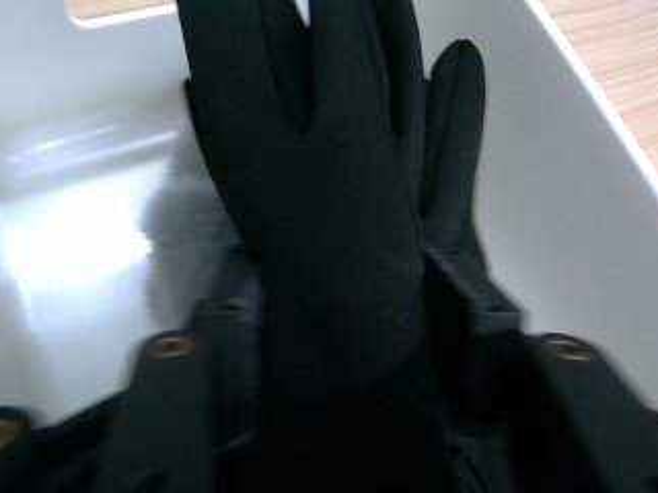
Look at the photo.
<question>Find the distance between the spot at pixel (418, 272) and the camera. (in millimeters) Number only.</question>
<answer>98</answer>
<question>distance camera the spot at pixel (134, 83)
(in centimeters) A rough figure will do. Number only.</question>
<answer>18</answer>
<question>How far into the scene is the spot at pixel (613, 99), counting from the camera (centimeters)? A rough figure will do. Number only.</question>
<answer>29</answer>
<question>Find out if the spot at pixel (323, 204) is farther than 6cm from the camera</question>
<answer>yes</answer>
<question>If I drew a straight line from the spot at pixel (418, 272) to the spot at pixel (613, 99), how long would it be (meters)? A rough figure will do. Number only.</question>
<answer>0.27</answer>
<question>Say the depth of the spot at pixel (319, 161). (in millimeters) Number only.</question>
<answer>104</answer>
